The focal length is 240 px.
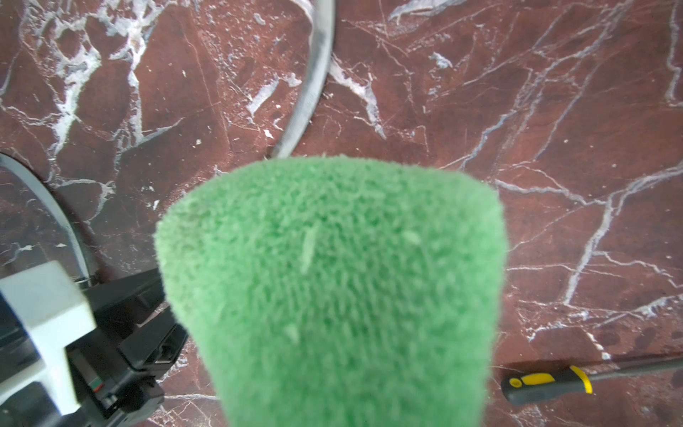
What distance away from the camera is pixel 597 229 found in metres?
0.174

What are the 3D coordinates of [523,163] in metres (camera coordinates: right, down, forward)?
(0.135, -0.031, 0.172)

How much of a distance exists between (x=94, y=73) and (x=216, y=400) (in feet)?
1.124

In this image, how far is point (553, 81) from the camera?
0.519 feet

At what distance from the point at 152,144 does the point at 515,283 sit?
334 millimetres

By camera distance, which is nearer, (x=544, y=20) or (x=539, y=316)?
(x=544, y=20)

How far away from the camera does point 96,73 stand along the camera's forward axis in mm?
212

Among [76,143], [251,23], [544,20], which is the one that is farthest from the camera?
[76,143]

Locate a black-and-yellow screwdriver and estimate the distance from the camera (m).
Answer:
(546, 385), 0.193 m

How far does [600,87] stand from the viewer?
0.507 ft

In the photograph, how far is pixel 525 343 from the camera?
0.204m

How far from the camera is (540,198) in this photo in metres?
0.176

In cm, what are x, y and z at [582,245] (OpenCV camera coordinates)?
(18.4, 2.5, 17.9)

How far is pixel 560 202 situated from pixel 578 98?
0.066m

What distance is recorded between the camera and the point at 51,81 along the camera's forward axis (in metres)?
0.221

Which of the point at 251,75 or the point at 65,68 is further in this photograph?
the point at 65,68

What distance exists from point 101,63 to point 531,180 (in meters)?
0.364

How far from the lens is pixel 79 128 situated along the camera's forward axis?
0.750ft
